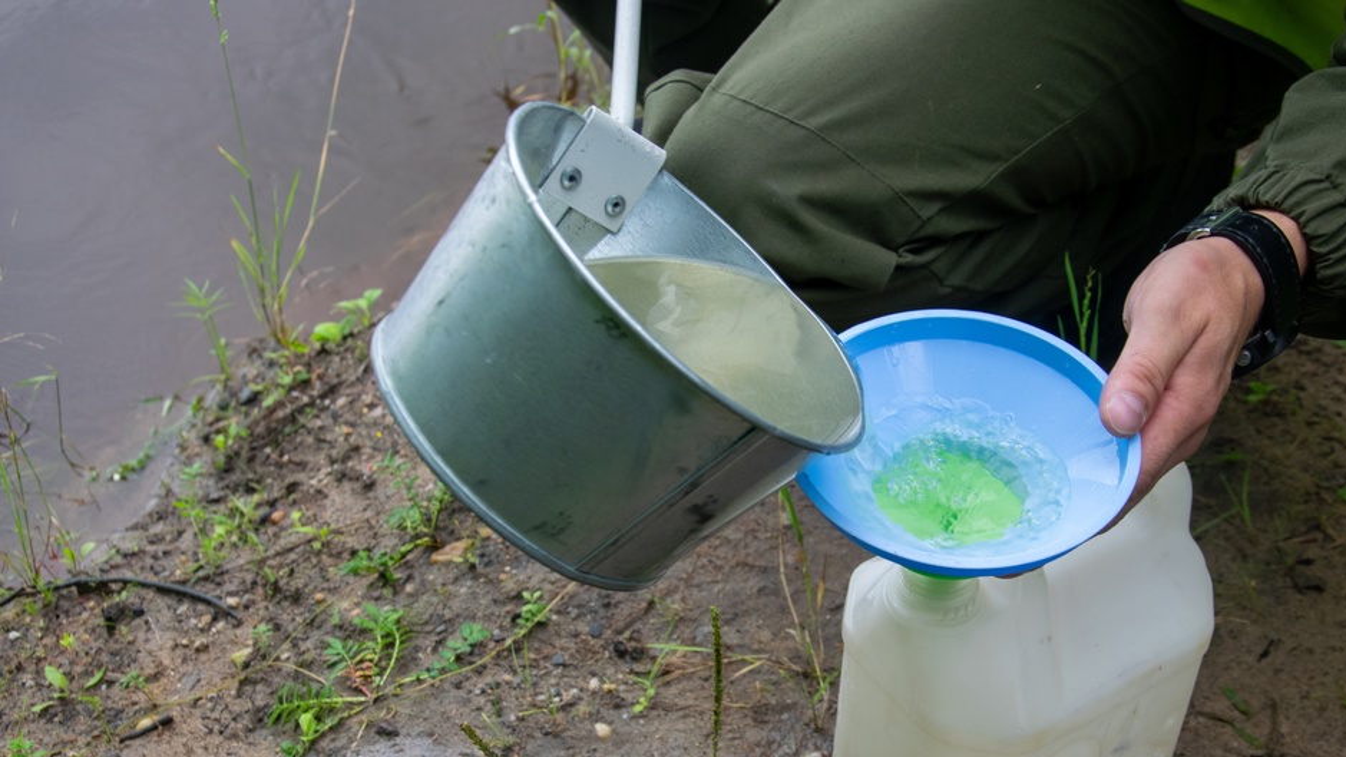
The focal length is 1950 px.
Q: Farther one, the bucket rim at pixel (x=644, y=336) or the funnel rim at pixel (x=1009, y=549)?
A: funnel rim
Q: I'm curious how wide the metal bucket at pixel (x=591, y=364) is. Give it in cm.
A: 16.6
Q: Estimate the funnel rim at pixel (x=1009, y=549)'s real width, not how big it looks in the image. Give it in cm.
A: 14.5
